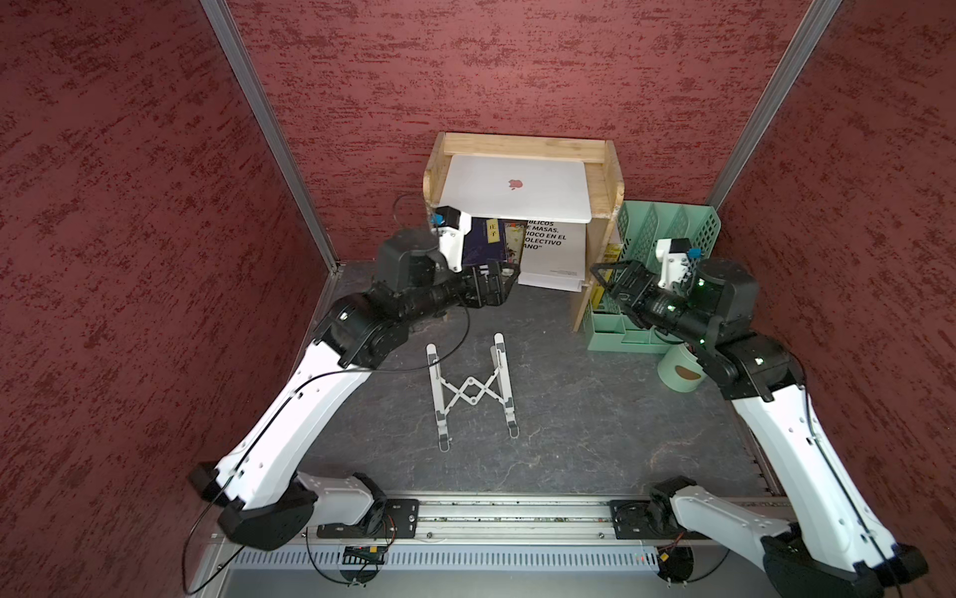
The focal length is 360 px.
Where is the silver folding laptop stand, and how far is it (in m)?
(472, 390), 0.880 m
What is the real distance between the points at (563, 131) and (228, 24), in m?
0.750
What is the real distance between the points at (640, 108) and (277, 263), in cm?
99.5
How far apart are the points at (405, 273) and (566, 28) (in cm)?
67.0
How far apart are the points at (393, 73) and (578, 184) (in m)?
0.485
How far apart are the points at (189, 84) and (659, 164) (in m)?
1.075
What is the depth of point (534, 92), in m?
0.842
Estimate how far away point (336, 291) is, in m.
1.170
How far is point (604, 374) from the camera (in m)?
0.976
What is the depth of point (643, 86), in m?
0.833
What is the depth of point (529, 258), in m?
0.895
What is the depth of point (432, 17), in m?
0.730
